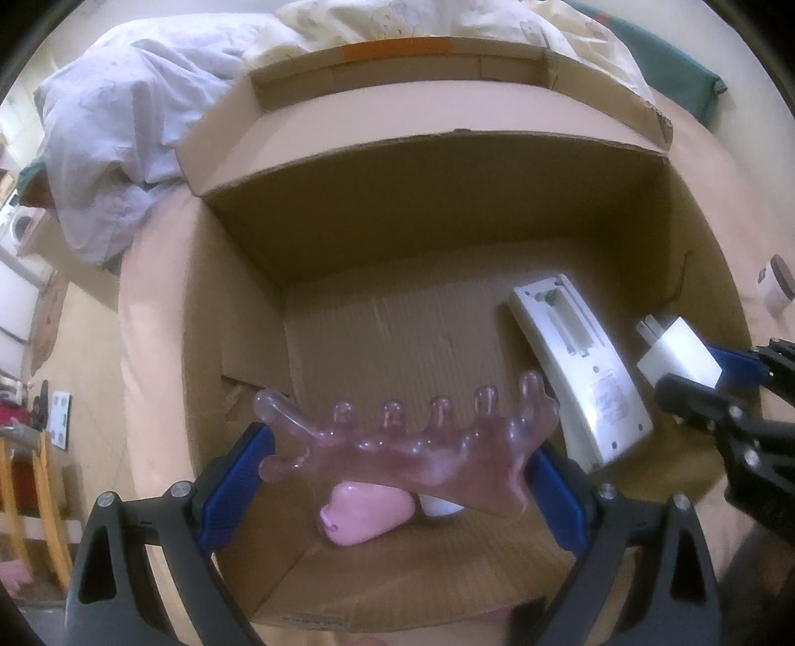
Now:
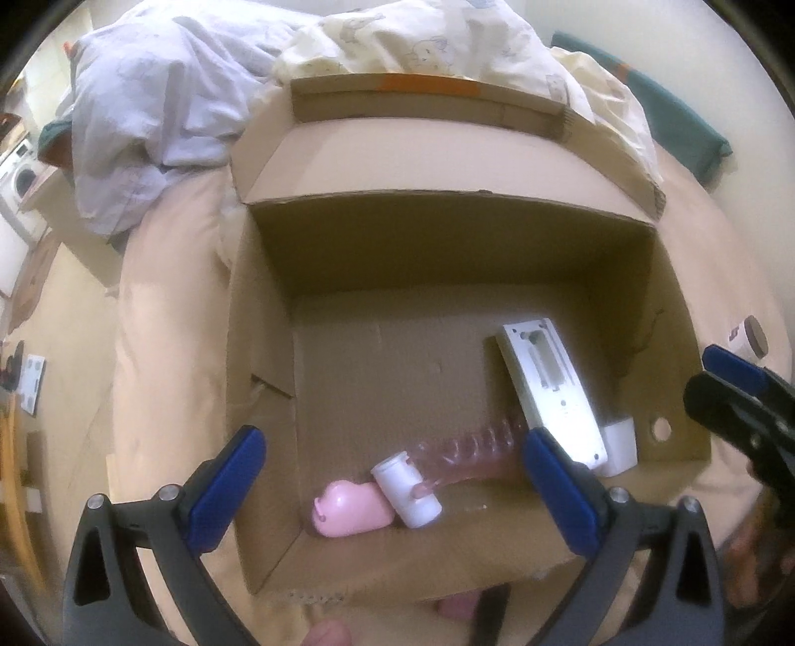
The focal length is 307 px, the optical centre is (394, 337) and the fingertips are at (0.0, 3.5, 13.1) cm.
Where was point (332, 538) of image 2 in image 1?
[345, 547]
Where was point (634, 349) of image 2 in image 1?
[665, 299]
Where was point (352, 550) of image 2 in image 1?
[363, 561]
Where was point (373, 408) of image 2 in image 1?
[379, 398]
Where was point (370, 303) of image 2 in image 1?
[365, 283]
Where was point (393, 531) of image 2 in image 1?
[412, 534]
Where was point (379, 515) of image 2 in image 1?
[394, 518]
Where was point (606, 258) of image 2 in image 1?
[619, 199]
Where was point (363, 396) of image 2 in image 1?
[367, 386]
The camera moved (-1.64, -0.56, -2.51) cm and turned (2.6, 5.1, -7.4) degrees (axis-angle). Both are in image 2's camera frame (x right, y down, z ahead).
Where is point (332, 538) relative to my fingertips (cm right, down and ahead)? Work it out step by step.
Match in image 1: (345, 547)
Lens distortion: significant, but it mostly cancels in the depth
Without the rotation = (345, 547) rotated by (-2.6, -5.1, 7.4) degrees = (285, 563)
Disparity in x = 285 − 332 = -47 px
Pixels from centre = 285 − 394 = -109 px
Depth = (focal length × move right − pixels from centre × move ahead) / disparity = (307 × (-1.64) − (-109) × (-2.51)) / (-47) = (-503.48 − 273.59) / (-47) = -777.07 / (-47) = 16.5 cm
Right of the camera ≈ -4.0 cm
Down from the camera ≈ 13.0 cm
From the fingertips = (right, down, depth) − fingertips = (-4.0, 13.0, 16.5) − (0.0, 3.5, 13.1) = (-4.0, 9.5, 3.4) cm
Between the fingers? no
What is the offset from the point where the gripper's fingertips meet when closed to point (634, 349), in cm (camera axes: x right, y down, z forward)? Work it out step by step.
Match in image 1: (665, 299)
Lens distortion: too large to triangulate
Depth ≈ 19.9 cm
Right of the camera ≈ 20.1 cm
Down from the camera ≈ 1.0 cm
From the fingertips = (right, down, depth) − fingertips = (20.1, 1.0, 19.9) − (0.0, 3.5, 13.1) = (20.1, -2.5, 6.8) cm
Between the fingers? no
